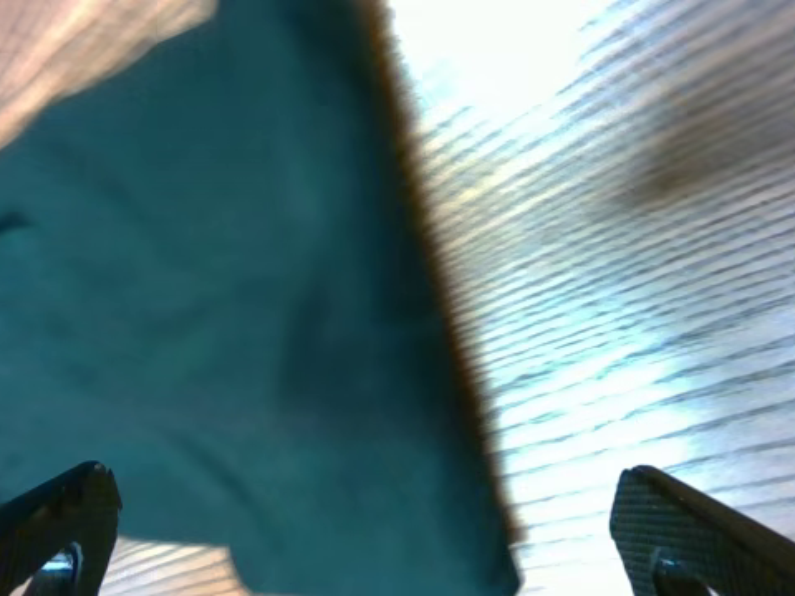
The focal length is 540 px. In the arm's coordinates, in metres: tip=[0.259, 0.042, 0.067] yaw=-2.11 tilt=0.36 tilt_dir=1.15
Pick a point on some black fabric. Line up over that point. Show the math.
Black fabric: at (139, 303)
Where the gripper would land: (457, 302)
Gap right in the image ≈ -0.112 m
Gap up in the image ≈ -0.016 m
Image right, in the arm's axes = (cos(yaw), sin(yaw)) = (cos(-2.11), sin(-2.11)) = (-0.513, -0.858)
Image up, in the arm's axes = (-sin(yaw), cos(yaw)) = (0.858, -0.513)
Move = gap right · image right + gap up · image up = -0.112 · (-0.513, -0.858) + (-0.016) · (0.858, -0.513) = (0.044, 0.104) m
New position = tip + move = (0.259, 0.042) + (0.044, 0.104) = (0.303, 0.146) m
Length of the move = √(0.044² + 0.104²) = 0.113 m
Lined up already (within 0.02 m)? 0.113 ≥ 0.02, so no
